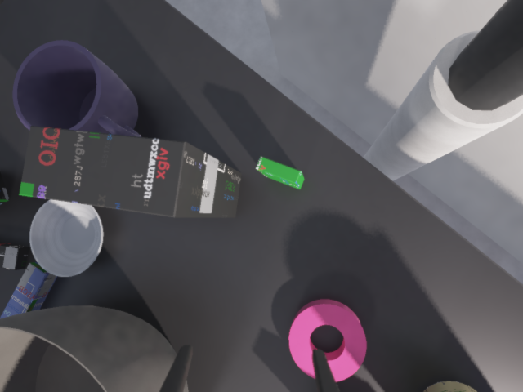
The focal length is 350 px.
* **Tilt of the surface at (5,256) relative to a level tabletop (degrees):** 0
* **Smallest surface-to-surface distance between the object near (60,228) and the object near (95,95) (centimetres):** 5.4
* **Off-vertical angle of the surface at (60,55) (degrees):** 2
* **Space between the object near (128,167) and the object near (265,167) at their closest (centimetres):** 2.6
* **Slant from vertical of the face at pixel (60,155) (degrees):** 90
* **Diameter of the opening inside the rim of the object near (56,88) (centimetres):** 8.1
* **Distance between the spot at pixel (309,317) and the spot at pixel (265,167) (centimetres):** 14.4
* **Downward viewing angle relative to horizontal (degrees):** 80
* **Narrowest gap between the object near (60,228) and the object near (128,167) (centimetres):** 3.5
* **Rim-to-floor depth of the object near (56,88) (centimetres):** 7.4
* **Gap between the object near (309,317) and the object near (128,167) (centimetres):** 11.1
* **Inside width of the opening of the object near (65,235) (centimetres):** 8.2
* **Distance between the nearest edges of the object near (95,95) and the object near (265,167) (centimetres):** 12.3
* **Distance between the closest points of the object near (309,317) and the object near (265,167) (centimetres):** 10.9
